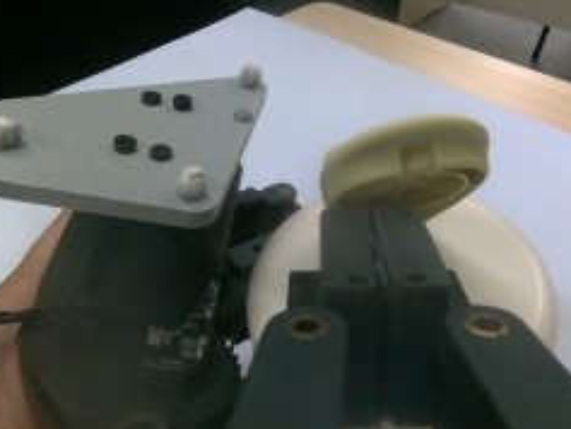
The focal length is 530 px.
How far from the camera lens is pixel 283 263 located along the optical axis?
137 mm

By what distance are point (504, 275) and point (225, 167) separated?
73 mm

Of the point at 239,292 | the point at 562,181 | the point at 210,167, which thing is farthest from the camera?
the point at 562,181

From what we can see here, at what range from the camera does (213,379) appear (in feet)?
0.447

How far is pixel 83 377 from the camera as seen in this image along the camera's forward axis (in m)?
0.126

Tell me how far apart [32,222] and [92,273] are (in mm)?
254

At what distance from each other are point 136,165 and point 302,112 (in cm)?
30.5

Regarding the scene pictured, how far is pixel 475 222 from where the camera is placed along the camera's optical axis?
14.1 centimetres

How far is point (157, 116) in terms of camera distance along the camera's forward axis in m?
0.115

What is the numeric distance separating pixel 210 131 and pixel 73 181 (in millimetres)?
33

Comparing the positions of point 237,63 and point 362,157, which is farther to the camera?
point 237,63

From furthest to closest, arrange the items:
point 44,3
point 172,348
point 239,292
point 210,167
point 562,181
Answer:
point 44,3 → point 562,181 → point 239,292 → point 172,348 → point 210,167

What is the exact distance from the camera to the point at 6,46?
2.383 feet

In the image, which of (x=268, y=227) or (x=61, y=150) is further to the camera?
(x=268, y=227)

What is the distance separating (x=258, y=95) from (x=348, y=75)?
0.310 metres

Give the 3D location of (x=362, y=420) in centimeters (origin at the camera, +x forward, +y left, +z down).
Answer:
(8.1, -1.2, 3.2)

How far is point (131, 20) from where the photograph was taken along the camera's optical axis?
32.94 inches

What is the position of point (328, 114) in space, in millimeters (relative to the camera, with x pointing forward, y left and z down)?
(389, -33, -75)

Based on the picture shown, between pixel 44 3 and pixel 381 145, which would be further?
pixel 44 3

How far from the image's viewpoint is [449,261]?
5.16 inches

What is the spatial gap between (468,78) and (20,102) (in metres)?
0.410

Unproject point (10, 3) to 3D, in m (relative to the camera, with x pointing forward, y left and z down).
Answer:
(0.710, 0.362, -0.279)

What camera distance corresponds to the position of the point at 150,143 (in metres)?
0.106
